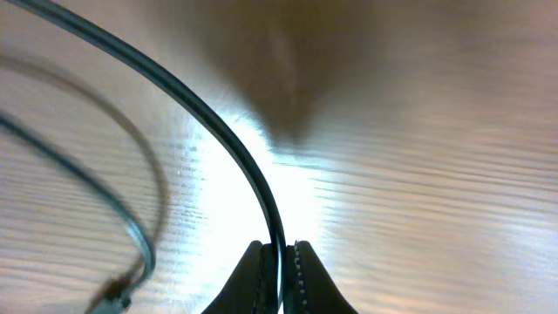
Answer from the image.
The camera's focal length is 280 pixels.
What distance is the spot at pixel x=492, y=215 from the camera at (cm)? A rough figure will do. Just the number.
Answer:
13
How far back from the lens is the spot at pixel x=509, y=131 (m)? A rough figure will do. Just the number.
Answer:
0.11
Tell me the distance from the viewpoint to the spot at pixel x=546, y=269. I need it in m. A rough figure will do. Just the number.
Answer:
0.15
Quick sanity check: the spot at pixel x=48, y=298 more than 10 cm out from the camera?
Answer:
Yep
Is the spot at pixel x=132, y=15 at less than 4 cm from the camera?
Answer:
Nope
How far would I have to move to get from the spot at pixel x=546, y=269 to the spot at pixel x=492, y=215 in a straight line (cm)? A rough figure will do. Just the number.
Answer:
6
